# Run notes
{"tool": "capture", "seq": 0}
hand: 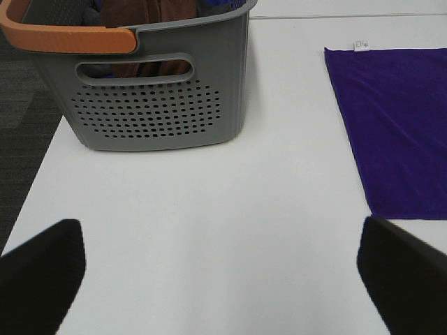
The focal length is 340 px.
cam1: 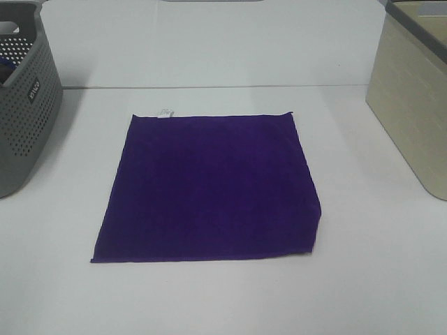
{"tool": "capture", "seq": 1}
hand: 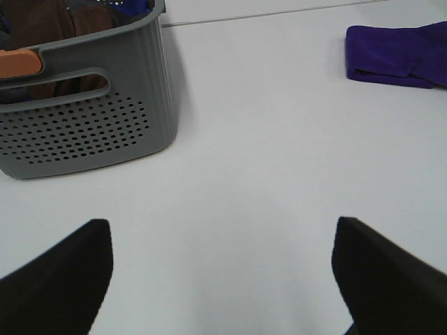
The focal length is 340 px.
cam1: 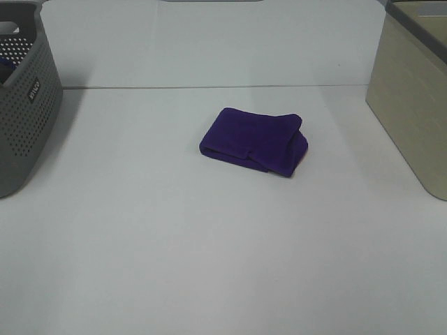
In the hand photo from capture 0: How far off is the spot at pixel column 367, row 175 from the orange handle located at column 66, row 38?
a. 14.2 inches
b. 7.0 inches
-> a
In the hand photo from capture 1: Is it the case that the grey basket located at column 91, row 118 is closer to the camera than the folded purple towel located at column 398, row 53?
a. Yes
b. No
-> a
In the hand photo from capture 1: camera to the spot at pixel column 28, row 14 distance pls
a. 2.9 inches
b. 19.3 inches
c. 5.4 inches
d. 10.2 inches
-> b
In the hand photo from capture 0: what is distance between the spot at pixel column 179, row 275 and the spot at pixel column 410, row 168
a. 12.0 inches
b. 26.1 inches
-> a
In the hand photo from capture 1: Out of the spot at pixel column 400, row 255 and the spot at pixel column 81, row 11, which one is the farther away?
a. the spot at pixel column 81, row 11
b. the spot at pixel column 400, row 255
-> a
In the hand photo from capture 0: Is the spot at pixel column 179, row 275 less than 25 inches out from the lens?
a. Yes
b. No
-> a
